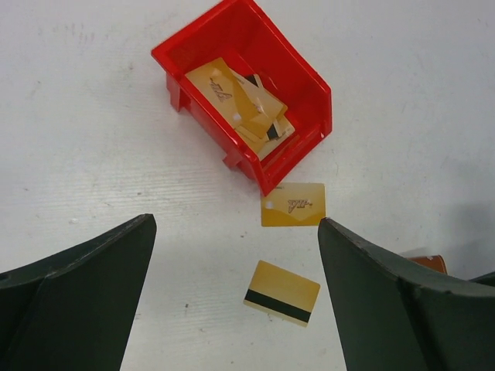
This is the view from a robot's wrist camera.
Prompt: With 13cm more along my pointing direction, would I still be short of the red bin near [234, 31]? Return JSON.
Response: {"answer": true}

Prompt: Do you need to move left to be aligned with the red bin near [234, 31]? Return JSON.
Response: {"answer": true}

